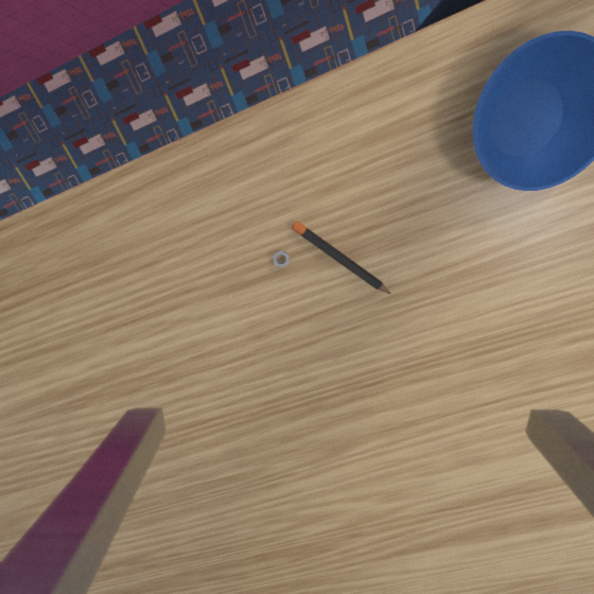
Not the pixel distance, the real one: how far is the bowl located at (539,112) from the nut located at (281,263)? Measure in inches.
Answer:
10.9
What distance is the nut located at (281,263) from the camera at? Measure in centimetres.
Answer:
38.4
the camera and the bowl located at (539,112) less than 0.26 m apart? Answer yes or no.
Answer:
no
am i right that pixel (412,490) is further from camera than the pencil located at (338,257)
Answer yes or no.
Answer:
yes
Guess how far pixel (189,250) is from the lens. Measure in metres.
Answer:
0.388
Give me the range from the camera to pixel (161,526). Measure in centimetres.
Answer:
55.7
